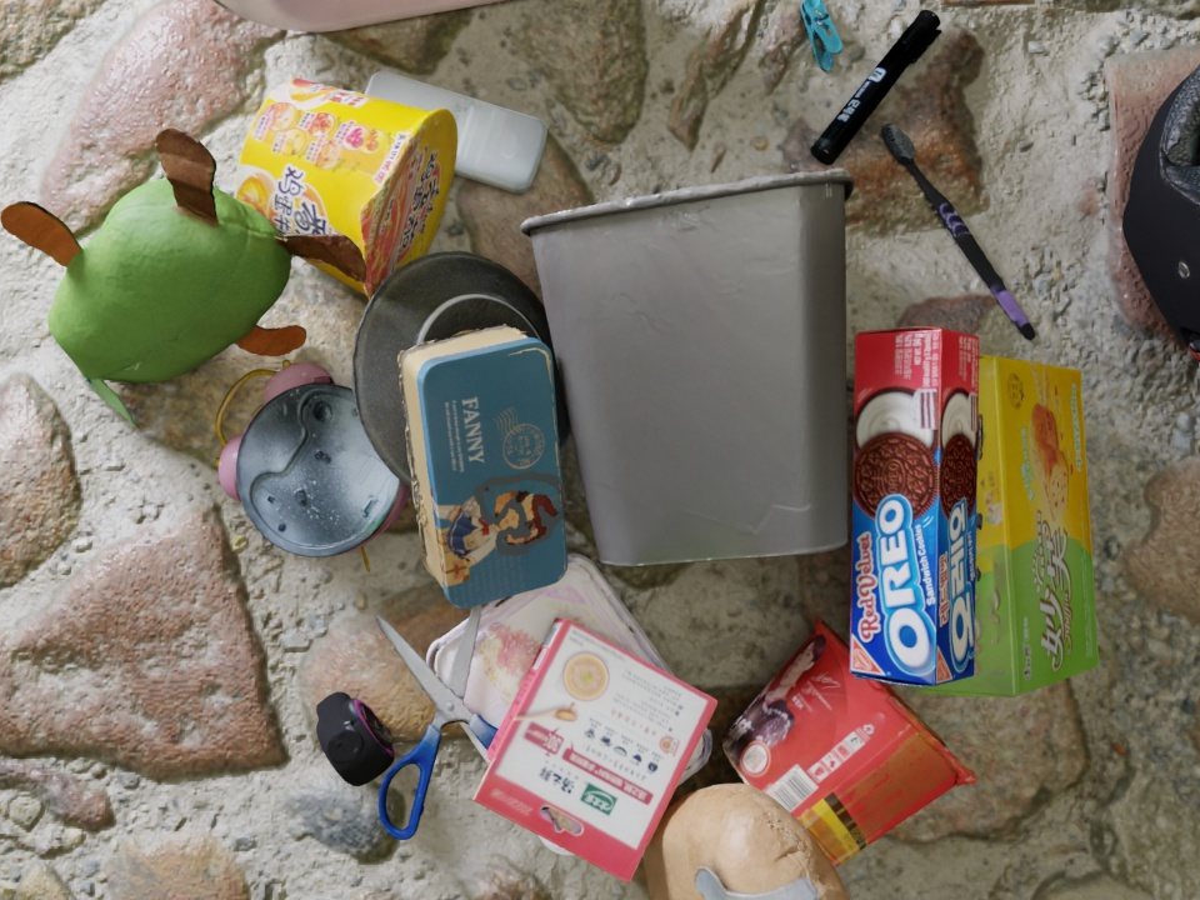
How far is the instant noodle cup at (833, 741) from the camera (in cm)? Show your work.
Endpoints: (815, 622), (975, 781)
Physical span ≈ 15.0 cm
Apparent span = √((975 - 815)² + (781 - 622)²) = 226 px
Focal length ≈ 1150 px
Depth = focal length · physical span / apparent span = 1150 · 15.0 / 226 = 76.3 cm
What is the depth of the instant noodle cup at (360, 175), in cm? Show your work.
Endpoints: (239, 157), (443, 215)
Physical span ≈ 14.4 cm
Apparent span = √((443 - 239)² + (215 - 157)²) = 212 px
Depth = focal length · physical span / apparent span = 1150 · 14.4 / 212 = 78.1 cm
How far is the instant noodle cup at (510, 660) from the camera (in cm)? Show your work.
Endpoints: (540, 588), (681, 784)
Physical span ≈ 16.7 cm
Apparent span = √((681 - 540)² + (784 - 588)²) = 241 px
Depth = focal length · physical span / apparent span = 1150 · 16.7 / 241 = 79.7 cm
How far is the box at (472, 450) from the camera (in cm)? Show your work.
Endpoints: (476, 330), (498, 600)
Physical span ≈ 17.0 cm
Apparent span = √((498 - 476)² + (600 - 330)²) = 271 px
Depth = focal length · physical span / apparent span = 1150 · 17.0 / 271 = 72.1 cm
